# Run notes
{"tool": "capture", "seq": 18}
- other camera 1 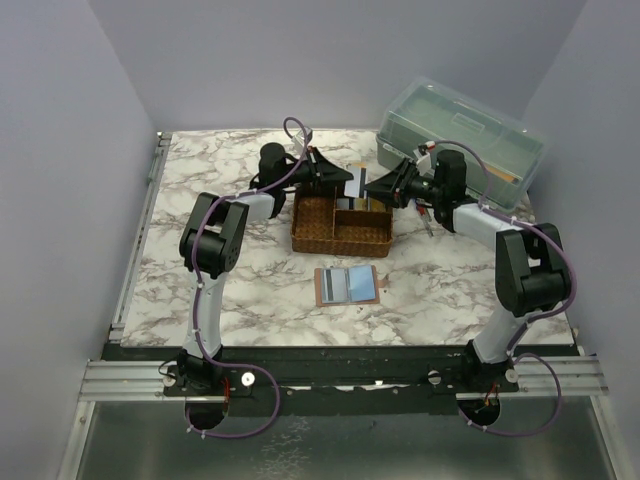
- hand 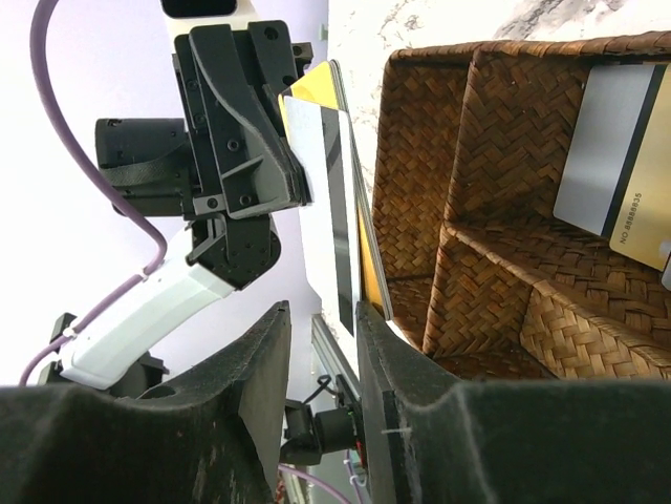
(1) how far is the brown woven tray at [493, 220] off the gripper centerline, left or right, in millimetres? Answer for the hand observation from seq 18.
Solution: Right by 99 mm.
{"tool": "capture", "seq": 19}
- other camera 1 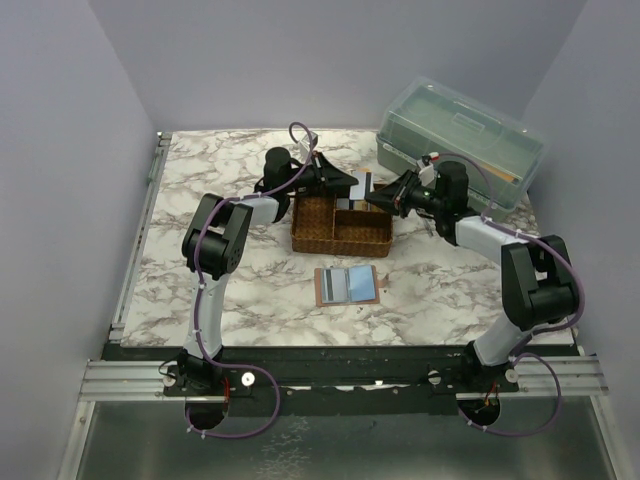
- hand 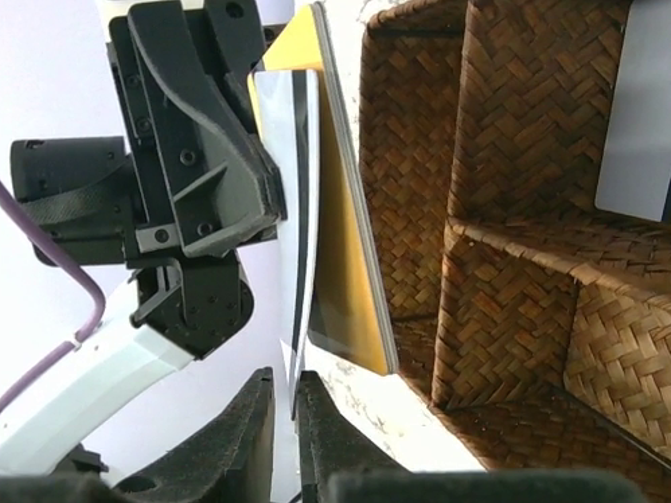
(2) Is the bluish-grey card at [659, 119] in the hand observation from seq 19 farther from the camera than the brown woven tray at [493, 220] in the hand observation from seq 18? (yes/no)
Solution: No.
